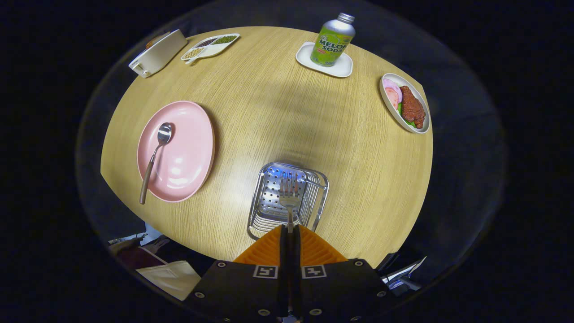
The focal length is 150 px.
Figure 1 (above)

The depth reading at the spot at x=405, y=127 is 0.258 m.
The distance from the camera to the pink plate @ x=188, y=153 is 0.220 m.
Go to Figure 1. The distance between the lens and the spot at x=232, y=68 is 0.231 m.
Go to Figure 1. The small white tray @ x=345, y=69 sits 0.251 m from the camera.
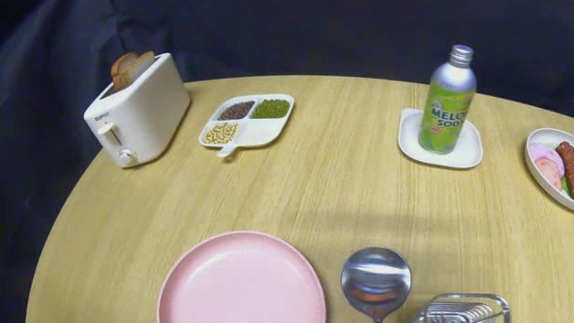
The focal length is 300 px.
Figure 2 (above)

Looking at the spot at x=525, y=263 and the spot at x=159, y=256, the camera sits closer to the spot at x=525, y=263.
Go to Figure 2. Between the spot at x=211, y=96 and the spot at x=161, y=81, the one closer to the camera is the spot at x=161, y=81.
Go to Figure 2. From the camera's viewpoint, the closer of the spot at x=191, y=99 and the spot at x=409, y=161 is the spot at x=409, y=161.
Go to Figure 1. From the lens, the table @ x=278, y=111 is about 0.245 m away.
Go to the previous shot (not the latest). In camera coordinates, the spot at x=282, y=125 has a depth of 0.246 m.
